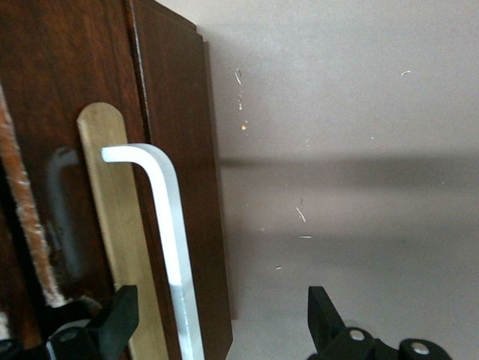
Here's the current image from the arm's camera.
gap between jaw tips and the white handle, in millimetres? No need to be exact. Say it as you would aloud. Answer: Eighty-six millimetres.
